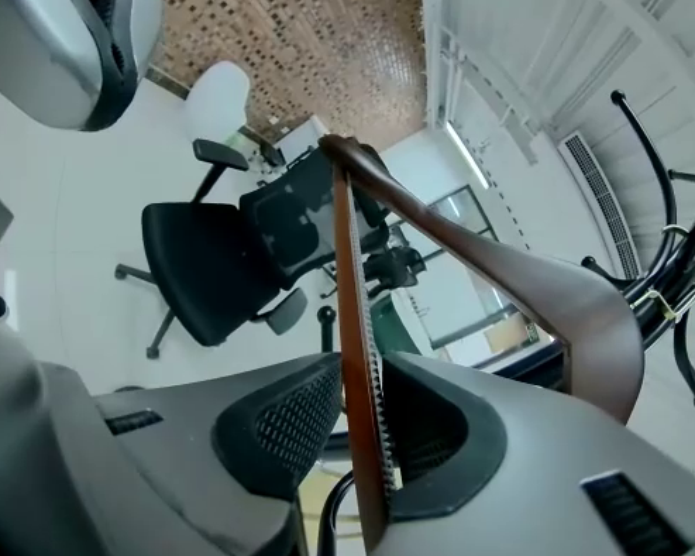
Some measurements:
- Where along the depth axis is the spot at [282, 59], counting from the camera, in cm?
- Approx. 177.4 centimeters
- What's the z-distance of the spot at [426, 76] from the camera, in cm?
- Approx. 291.4 centimeters
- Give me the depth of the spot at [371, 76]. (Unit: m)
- Approx. 2.582 meters
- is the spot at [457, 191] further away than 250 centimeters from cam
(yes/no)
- Yes
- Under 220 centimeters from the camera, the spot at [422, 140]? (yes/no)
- No
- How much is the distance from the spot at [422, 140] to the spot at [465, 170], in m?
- Approx. 1.469 meters
